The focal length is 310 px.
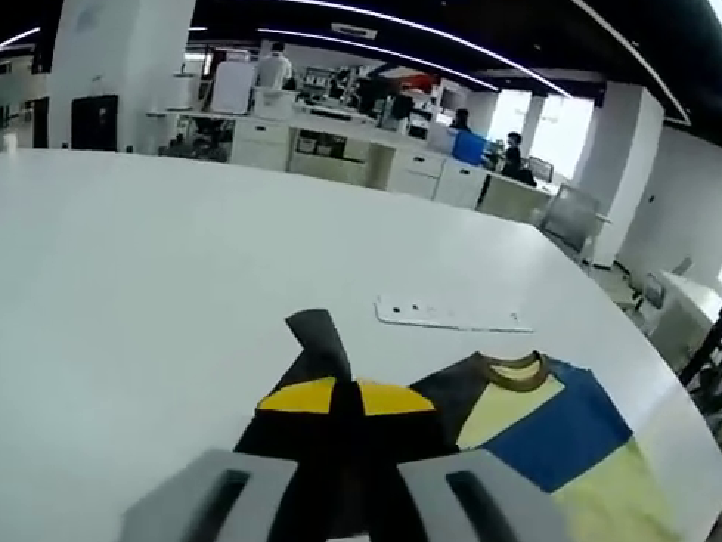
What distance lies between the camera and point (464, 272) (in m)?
0.614

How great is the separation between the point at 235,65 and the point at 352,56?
4779 millimetres

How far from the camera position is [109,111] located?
1428 millimetres

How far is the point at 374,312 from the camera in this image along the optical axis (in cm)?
44.4

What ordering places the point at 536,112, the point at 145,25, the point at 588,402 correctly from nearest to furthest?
the point at 588,402
the point at 145,25
the point at 536,112

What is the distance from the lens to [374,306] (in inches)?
17.99

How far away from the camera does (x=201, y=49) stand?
13.818 feet

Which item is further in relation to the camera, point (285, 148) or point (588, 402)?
point (285, 148)

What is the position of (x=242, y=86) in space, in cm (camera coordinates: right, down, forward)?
(-80.3, -126.3, 176.2)

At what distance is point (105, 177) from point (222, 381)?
29.55 inches

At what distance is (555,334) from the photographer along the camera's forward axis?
488 mm

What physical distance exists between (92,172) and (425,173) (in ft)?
6.905

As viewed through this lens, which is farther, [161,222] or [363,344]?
[161,222]

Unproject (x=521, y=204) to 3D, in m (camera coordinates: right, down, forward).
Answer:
(1.716, -0.672, 2.943)

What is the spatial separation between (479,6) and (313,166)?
3220 mm

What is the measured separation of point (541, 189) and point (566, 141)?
3026mm

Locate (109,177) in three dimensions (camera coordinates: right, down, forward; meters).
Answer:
(-0.688, -0.244, 0.622)

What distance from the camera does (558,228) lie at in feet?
7.709

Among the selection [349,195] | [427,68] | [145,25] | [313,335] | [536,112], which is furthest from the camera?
[427,68]

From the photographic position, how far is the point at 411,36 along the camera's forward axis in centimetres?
470.9

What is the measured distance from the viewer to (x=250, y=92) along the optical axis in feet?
5.988

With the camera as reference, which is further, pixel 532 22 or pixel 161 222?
pixel 532 22

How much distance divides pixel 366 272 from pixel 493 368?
264 millimetres
